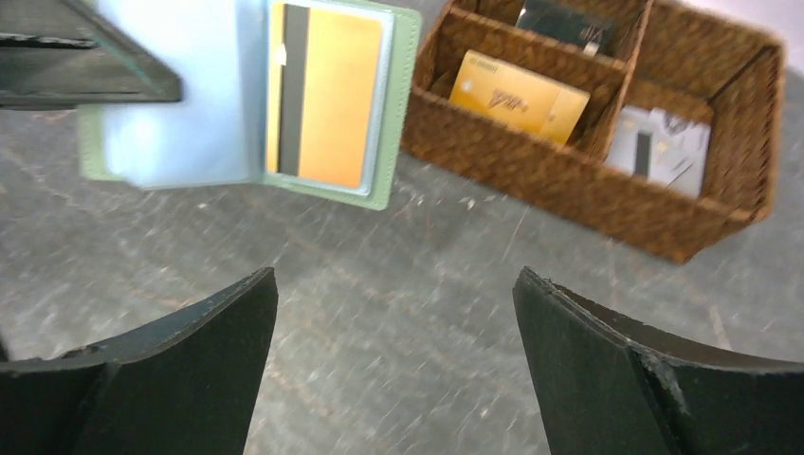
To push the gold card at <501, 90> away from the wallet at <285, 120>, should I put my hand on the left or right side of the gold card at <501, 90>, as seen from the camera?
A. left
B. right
A
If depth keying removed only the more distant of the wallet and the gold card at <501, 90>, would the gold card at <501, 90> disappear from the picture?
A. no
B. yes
B
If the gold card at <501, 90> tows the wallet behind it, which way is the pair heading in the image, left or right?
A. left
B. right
B
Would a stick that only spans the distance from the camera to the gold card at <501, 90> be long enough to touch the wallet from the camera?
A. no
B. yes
B
